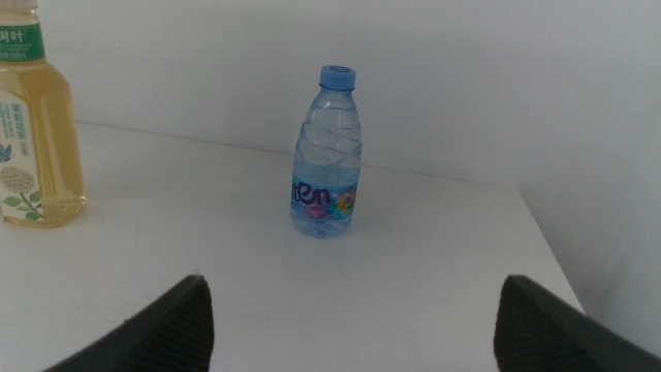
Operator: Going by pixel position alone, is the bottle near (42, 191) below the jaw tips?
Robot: no
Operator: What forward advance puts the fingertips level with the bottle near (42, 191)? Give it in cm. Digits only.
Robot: 28
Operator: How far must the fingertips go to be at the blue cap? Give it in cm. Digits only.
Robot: 31
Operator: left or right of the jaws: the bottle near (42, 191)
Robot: left
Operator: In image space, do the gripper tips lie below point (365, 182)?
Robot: yes
